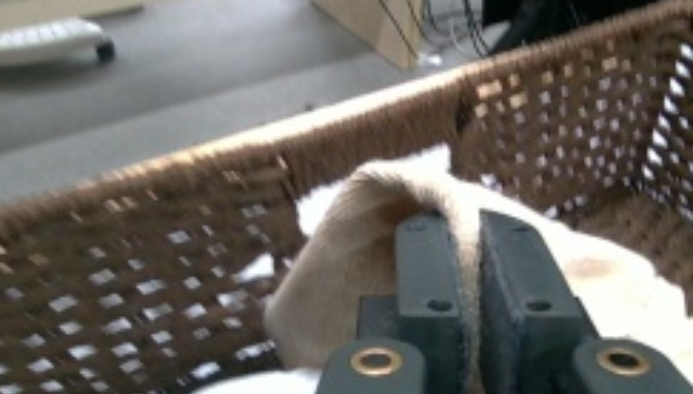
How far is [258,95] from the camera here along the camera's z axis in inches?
66.96

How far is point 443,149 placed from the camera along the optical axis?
284 mm

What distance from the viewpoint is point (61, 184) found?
1.421 meters

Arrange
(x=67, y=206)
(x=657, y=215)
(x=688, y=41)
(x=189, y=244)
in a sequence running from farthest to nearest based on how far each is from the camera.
1. (x=657, y=215)
2. (x=688, y=41)
3. (x=189, y=244)
4. (x=67, y=206)

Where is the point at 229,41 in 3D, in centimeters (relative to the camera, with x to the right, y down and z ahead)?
(-35.1, -47.3, 195.4)

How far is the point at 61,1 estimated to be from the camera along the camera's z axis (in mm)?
1298

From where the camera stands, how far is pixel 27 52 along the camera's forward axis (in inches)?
67.43

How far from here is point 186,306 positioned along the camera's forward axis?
0.789 ft

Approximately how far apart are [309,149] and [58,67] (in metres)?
1.825

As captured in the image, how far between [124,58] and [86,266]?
5.915 ft

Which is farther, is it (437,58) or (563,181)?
(437,58)

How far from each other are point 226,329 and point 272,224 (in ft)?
0.163

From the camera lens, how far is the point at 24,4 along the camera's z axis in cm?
126.7

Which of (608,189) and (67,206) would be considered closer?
(67,206)

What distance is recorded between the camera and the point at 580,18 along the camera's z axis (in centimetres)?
151.8

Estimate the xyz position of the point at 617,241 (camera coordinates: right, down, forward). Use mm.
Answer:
(151, 24, 332)

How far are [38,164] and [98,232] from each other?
4.649 feet

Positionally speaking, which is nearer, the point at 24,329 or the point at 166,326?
the point at 24,329

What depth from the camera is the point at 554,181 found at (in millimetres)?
322

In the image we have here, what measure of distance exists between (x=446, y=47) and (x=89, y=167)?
1.015 metres

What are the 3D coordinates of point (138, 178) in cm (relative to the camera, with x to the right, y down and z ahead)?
(-6.7, -0.6, 20.9)

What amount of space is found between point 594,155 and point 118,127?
1.448m

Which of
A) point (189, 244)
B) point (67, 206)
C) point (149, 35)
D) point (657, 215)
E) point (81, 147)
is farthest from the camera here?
point (149, 35)
